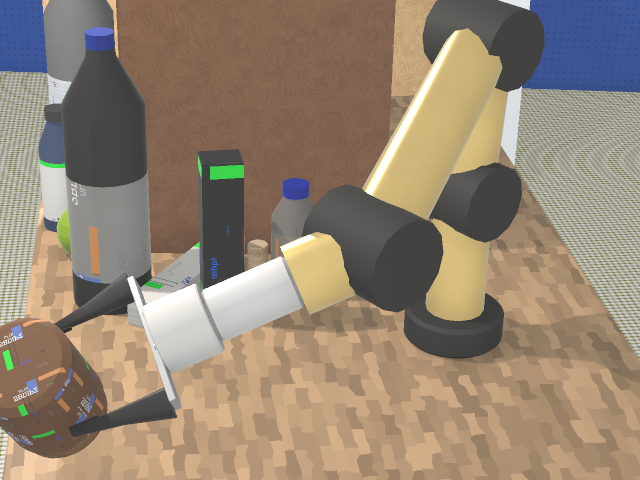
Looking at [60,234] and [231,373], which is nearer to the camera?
[231,373]

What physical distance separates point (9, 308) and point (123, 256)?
1.982 metres

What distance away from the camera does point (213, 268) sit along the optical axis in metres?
1.439

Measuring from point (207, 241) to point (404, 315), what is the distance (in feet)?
0.747

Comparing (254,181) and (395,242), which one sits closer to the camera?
(395,242)

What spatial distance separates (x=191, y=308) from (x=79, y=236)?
1.294ft

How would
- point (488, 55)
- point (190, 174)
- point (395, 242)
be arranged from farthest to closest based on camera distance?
point (190, 174) → point (488, 55) → point (395, 242)

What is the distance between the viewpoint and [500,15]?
126.5cm

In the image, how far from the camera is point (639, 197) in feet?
13.225

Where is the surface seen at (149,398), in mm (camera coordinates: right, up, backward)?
(-138, -128, -1080)

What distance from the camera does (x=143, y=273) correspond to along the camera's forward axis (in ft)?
4.848

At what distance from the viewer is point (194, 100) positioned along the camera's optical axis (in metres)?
1.527

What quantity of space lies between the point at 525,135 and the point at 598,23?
597mm

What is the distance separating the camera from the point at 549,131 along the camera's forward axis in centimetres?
449.6

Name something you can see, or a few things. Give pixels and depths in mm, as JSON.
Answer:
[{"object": "jar", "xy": [46, 388], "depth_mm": 1049}, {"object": "bottle", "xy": [105, 172], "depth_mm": 1400}]

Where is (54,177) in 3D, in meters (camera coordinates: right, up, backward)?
(-0.323, 0.076, -1.623)

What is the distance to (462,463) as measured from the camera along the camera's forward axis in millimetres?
1244

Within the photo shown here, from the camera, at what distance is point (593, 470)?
4.066ft
